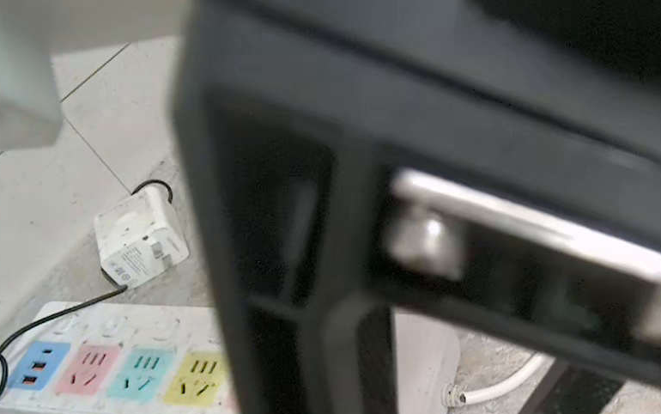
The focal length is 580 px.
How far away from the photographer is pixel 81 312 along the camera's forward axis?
445 millimetres

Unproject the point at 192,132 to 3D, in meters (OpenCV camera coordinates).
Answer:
(-0.009, -0.004, 0.046)

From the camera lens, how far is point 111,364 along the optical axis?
39.7 centimetres

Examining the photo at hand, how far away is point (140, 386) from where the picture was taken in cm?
37.3

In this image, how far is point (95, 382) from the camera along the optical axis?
0.390 m

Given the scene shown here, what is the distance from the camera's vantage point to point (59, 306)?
0.498 m

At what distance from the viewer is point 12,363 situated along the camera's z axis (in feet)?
1.431

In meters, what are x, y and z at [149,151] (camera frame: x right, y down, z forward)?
(-0.163, -0.040, 0.641)

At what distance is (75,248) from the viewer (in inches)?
22.41

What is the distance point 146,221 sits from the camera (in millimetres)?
491

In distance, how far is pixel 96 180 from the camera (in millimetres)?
609

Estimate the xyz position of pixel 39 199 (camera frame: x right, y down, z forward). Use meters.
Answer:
(-0.234, 0.004, 0.579)
